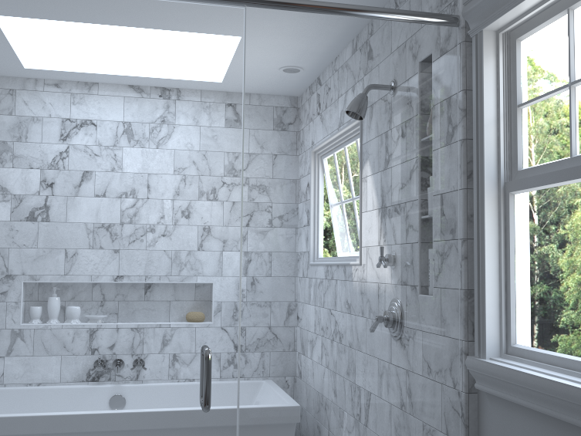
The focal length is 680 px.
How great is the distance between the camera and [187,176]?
22.2 ft

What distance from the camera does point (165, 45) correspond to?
7.17 metres

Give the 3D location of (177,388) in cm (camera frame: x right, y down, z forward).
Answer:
(-94, 142, 572)

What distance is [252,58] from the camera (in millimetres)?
6895

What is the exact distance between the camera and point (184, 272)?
6.27 m

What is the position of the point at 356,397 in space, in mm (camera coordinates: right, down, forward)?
(503, 1357, 5185)

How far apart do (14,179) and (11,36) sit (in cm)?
135

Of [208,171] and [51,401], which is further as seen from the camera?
[208,171]

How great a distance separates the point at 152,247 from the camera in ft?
20.7

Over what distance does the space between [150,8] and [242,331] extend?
3073mm

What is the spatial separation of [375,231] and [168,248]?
194 cm

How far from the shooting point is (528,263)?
15.7 feet

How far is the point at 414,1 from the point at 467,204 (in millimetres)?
919

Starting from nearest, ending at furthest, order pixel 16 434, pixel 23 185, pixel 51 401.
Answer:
pixel 16 434 < pixel 51 401 < pixel 23 185

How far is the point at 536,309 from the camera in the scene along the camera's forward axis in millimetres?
12812

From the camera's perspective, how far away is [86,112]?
6811 millimetres

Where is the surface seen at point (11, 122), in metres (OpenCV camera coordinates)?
(-2.67, -0.92, 6.60)

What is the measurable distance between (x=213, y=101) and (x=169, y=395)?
122 inches

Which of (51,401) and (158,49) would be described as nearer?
(51,401)

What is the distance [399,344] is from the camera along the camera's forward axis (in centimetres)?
507

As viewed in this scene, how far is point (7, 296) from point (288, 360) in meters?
2.49

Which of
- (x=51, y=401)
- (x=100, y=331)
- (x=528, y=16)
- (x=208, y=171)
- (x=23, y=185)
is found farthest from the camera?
(x=208, y=171)

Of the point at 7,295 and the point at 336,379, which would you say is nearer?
the point at 336,379
